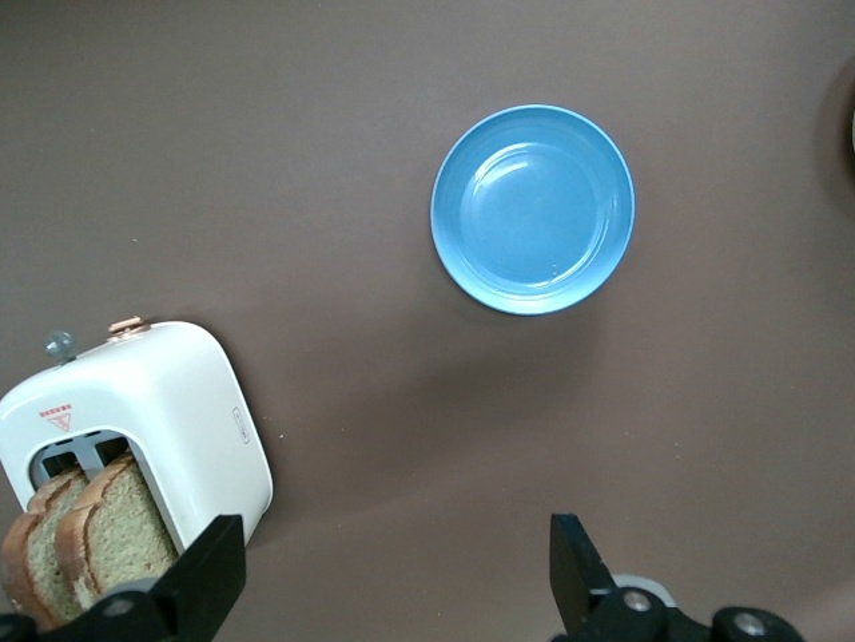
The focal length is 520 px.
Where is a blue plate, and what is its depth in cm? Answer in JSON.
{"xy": [533, 209], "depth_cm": 51.6}
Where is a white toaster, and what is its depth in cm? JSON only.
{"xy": [175, 403], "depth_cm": 41.0}
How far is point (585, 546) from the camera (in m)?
0.126
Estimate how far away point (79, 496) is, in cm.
35.8
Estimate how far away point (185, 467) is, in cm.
40.1
